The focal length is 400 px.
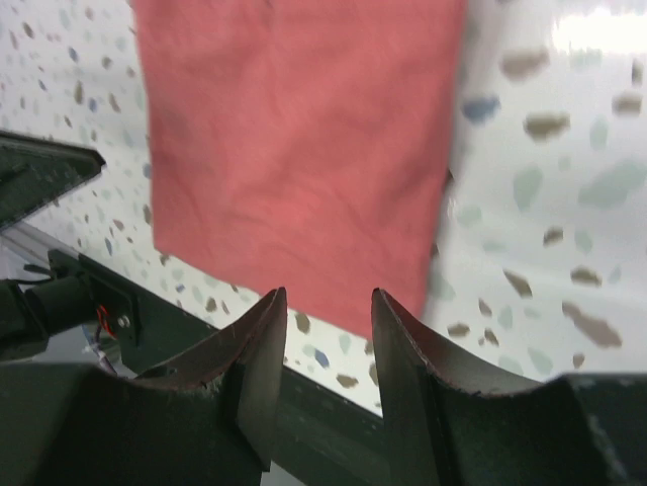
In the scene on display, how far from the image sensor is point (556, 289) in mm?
201

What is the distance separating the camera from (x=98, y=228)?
0.463 meters

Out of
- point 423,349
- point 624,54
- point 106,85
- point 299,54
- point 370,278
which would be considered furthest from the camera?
point 106,85

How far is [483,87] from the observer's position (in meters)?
0.195

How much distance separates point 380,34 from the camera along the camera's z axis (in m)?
0.200

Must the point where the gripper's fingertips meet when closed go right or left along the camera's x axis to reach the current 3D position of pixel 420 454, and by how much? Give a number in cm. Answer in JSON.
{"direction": "right", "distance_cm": 1.7}

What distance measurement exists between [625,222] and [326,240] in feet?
0.538

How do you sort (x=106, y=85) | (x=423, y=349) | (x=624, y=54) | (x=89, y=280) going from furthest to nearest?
(x=89, y=280)
(x=106, y=85)
(x=624, y=54)
(x=423, y=349)

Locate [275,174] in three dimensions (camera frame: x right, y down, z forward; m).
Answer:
(-0.037, -0.049, 0.262)

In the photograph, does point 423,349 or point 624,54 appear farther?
point 624,54

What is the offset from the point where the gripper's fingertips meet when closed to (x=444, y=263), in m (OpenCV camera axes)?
(0.067, -0.009, 0.083)

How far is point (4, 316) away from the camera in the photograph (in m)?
0.394

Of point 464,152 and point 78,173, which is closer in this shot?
point 464,152

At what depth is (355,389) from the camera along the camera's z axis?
0.985ft

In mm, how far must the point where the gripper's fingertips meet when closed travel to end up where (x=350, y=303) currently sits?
122

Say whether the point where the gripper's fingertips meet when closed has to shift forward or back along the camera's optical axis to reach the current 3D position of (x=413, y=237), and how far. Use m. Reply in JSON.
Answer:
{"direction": "forward", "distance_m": 0.081}

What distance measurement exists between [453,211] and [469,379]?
0.546 ft

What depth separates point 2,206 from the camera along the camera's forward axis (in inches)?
9.02

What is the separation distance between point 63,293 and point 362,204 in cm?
40.0

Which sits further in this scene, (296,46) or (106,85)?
(106,85)

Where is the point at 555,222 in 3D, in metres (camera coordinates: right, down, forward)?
(0.110, -0.013, 0.193)

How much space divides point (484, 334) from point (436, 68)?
0.147m

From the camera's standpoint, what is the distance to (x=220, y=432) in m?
0.061

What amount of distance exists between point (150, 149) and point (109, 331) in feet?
0.913

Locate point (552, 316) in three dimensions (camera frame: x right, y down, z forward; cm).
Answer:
(11.5, 3.5, 20.6)

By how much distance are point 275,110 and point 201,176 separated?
0.097 metres

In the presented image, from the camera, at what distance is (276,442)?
1.196 feet
